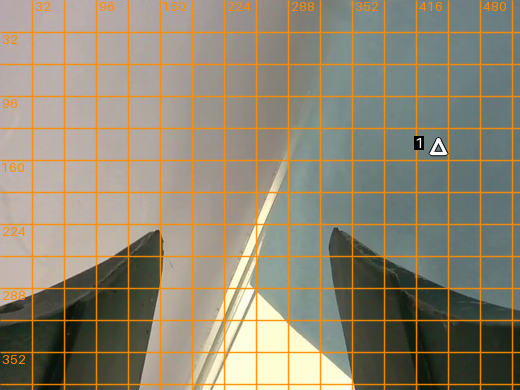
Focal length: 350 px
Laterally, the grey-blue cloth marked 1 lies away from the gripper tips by 111 millimetres to the right.
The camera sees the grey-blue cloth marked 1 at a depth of 204 millimetres.
